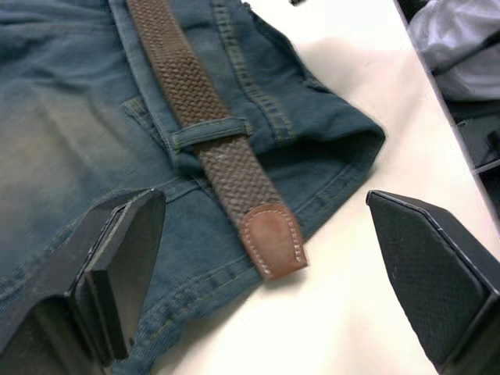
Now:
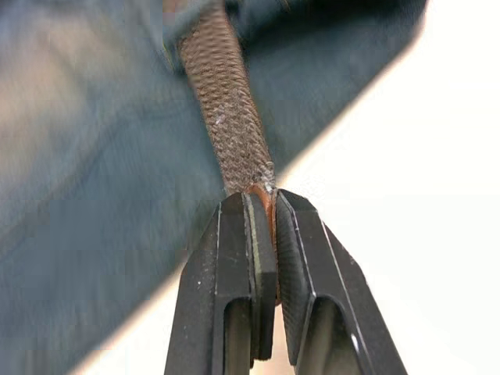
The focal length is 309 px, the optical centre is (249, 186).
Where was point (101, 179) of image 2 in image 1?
hidden
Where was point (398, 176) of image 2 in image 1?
[370, 282]
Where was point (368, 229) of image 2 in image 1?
[344, 328]
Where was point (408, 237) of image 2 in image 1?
[377, 340]
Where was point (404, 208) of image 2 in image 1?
[374, 313]
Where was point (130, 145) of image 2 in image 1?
hidden
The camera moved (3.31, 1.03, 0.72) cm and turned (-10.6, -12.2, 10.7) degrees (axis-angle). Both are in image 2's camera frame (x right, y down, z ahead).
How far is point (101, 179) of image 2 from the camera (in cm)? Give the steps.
Same point in image 1: hidden, so can't triangulate
Depth by eye ≈ 12.6 cm
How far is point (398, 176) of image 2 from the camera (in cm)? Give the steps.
Same point in image 1: (370, 282)
Lens distortion: small
Without the rotation = (370, 282) rotated by (10.6, 12.2, -10.7) degrees = (460, 198)
Parallax in x = 460 - 398 = 62 px
Pixels from centre = 460 - 249 = 211 px
Depth = (focal length · move right - pixels from centre · move ahead) / parallax = (309 · 3.31 - 211 · 0.72) / 62 = (1022.79 - 151.92) / 62 = 870.87 / 62 = 14.0 cm
